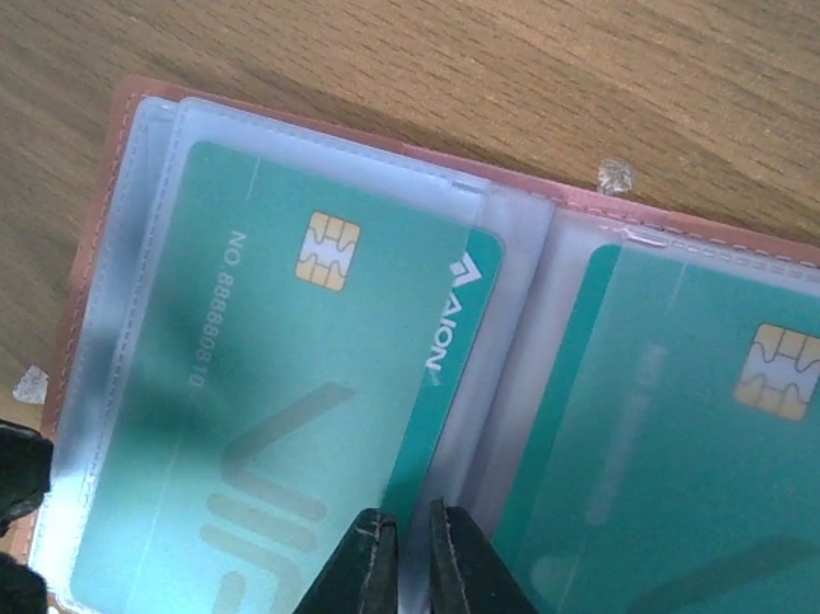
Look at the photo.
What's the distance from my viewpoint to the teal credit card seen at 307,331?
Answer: about 3.7 in
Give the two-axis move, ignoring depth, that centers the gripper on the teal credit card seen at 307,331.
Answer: 0.7 in to the left, 1.2 in up
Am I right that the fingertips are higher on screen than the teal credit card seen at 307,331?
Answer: no
